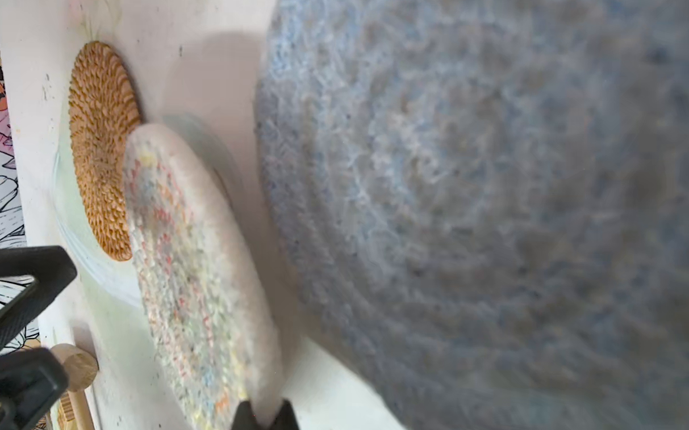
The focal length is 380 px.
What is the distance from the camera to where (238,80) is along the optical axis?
11.1 centimetres

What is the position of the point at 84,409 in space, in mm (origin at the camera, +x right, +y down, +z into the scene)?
(-218, 154, 287)

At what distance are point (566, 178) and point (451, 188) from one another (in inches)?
0.64

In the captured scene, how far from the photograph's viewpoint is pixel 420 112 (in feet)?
0.242

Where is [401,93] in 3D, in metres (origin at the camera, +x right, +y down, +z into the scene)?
(0.010, -0.021, 0.075)

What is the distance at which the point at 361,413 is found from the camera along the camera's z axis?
3.98 inches

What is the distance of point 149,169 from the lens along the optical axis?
0.359 ft

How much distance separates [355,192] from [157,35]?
10.8cm

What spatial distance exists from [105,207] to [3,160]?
0.387 m

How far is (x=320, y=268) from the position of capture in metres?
0.094

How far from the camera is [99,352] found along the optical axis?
26.2cm

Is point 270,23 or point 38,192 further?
point 38,192

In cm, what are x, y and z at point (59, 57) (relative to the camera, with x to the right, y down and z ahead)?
(-18.4, -9.6, 21.2)

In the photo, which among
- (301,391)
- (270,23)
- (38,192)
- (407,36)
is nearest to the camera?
(407,36)

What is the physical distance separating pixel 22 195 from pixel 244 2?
43.8cm

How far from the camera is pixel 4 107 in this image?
1.308 feet

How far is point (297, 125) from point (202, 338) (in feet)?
0.215

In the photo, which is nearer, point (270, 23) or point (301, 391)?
point (270, 23)

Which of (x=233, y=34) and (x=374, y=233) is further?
(x=233, y=34)

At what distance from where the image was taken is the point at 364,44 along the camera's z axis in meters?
0.078

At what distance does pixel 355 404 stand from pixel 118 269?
171mm

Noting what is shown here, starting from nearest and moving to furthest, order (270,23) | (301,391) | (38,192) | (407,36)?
(407,36) → (270,23) → (301,391) → (38,192)

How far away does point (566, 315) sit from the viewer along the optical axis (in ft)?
0.217
